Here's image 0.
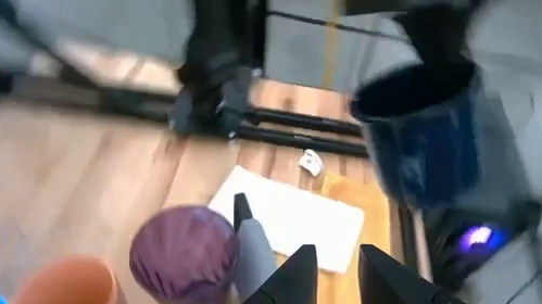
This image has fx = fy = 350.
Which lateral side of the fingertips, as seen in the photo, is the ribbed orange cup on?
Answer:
Left
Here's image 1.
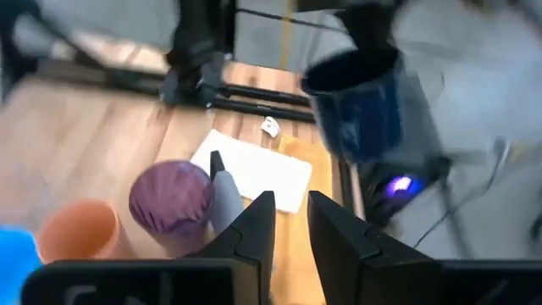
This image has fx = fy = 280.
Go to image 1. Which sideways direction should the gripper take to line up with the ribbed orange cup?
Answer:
Left
